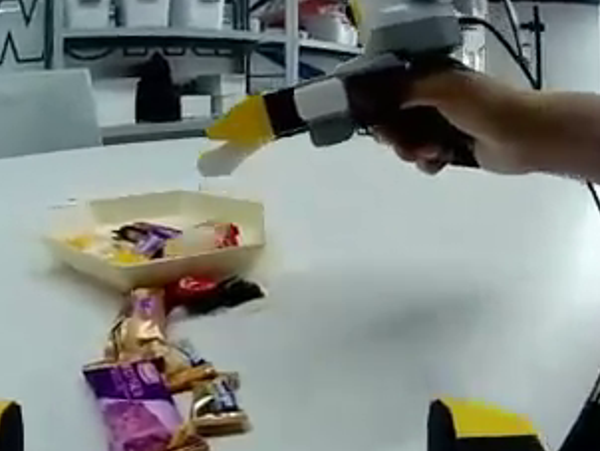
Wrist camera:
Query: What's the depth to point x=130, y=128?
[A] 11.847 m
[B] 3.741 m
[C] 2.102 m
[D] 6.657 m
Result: C
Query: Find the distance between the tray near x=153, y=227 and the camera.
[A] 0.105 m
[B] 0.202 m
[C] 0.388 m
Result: C
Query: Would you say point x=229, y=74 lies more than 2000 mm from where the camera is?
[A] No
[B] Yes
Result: B
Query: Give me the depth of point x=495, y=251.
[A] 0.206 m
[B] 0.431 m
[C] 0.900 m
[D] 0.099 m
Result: B
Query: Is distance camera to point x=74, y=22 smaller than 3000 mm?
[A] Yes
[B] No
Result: A
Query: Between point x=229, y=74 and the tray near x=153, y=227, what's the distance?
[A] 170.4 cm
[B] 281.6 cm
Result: B
